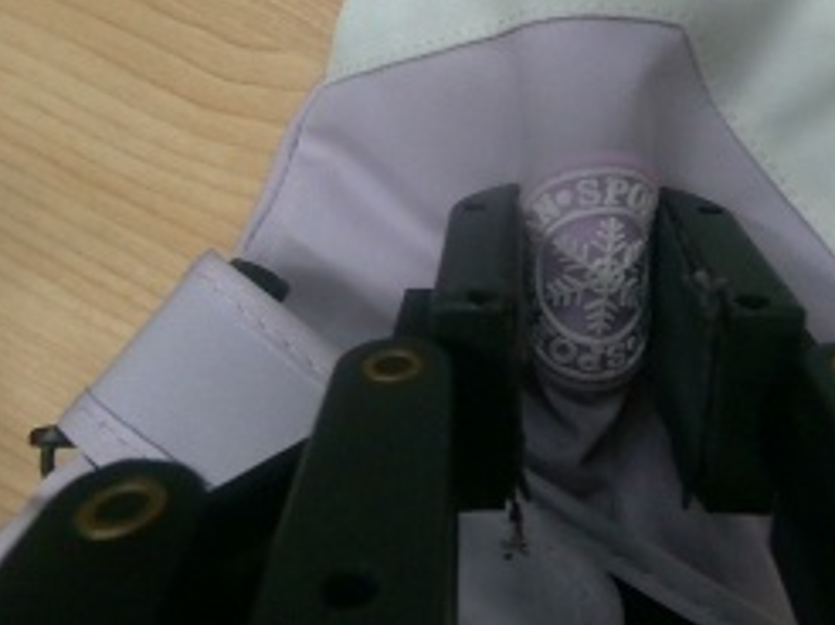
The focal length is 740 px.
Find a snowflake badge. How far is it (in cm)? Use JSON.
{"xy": [588, 212], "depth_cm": 9.5}
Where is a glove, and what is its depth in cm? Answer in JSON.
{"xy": [745, 8], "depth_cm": 11.0}
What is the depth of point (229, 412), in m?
0.088
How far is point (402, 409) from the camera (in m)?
0.064
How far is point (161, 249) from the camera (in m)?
0.176
